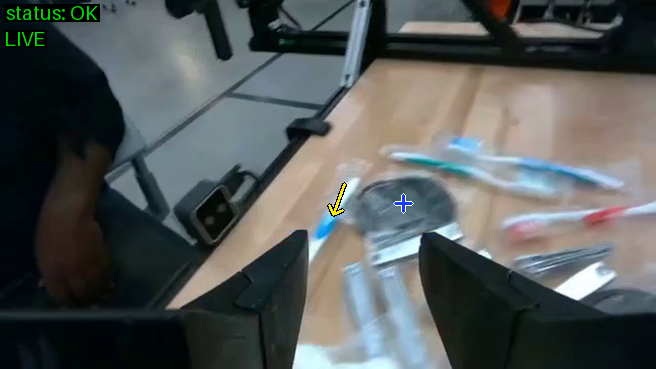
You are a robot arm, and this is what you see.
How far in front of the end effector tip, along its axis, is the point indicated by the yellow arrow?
19.2 centimeters.
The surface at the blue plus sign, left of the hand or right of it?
Right.
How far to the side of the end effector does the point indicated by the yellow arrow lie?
Left 0.7 centimeters.
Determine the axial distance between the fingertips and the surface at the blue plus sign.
18.7 centimeters.
